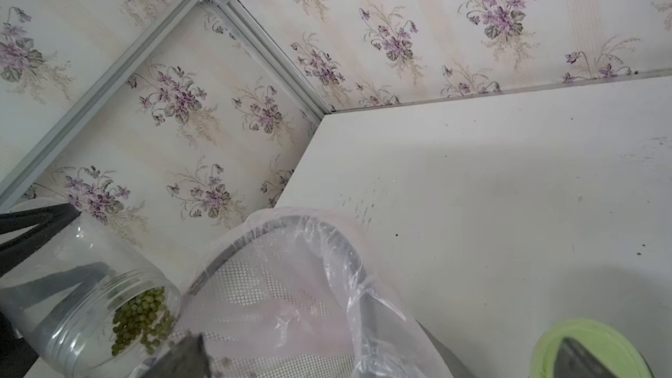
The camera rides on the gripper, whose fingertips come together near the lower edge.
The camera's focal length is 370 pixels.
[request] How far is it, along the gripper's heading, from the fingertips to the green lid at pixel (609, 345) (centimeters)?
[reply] 12.5 centimeters.
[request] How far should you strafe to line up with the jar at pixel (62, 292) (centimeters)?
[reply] Left: 19.0 centimeters.
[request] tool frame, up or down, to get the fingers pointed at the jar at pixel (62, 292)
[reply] Down.
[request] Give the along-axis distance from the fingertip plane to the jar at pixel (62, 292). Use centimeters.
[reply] 9.8 centimeters.
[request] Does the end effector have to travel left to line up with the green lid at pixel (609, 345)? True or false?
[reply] False.
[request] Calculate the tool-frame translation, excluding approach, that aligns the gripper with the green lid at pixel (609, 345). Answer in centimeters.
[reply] Right: 17.3 centimeters, then down: 16.0 centimeters.
